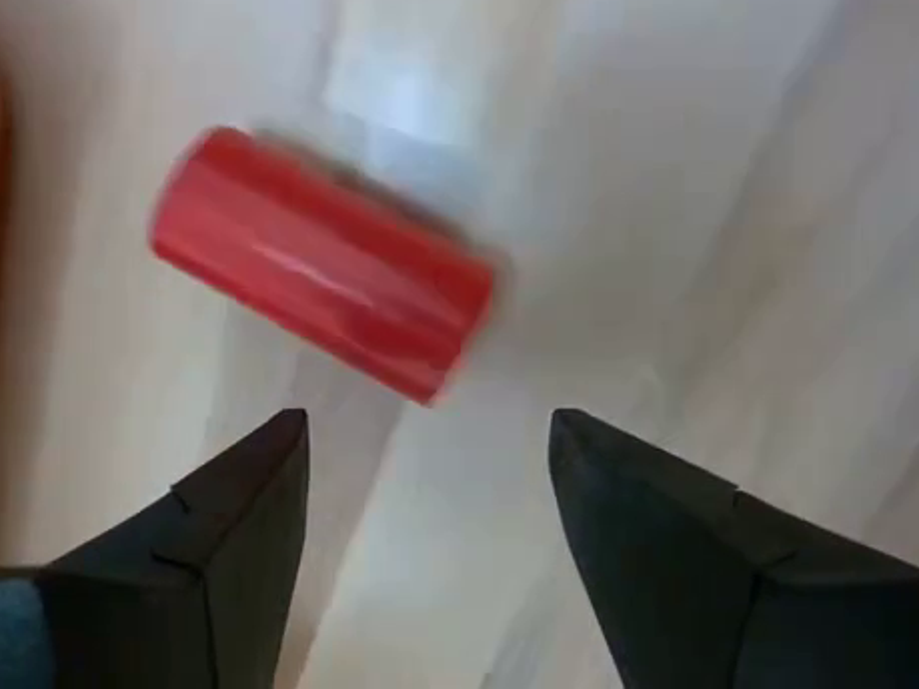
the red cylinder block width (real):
28 millimeters
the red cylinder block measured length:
59 millimeters
